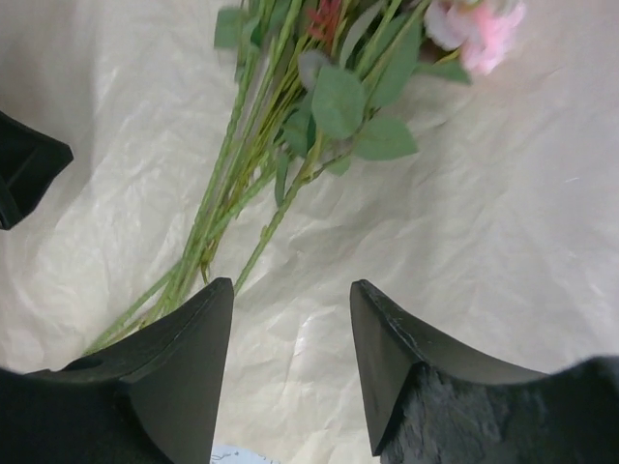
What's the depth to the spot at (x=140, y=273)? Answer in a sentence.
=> The distance between the lens and the spot at (x=140, y=273) is 32.7cm.
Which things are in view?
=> Flowers, stems, leaves, a pale sheet, dark gripper parts
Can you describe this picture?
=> A bunch of flowers with long green stems and leaves lies on a pale, crinkled sheet, with dark gripper parts at the edges of the view.
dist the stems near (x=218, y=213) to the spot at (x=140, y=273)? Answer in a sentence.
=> Taking depth into account, the stems near (x=218, y=213) and the spot at (x=140, y=273) are 8.6cm apart.
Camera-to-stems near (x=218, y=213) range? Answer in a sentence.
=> The picture puts the stems near (x=218, y=213) at a depth of 30.4cm.
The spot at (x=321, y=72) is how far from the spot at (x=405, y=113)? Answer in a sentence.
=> A string stretched from the spot at (x=405, y=113) to the spot at (x=321, y=72) would measure 7.4cm.
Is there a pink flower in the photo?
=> Yes, near the top
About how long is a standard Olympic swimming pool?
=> 50 metres
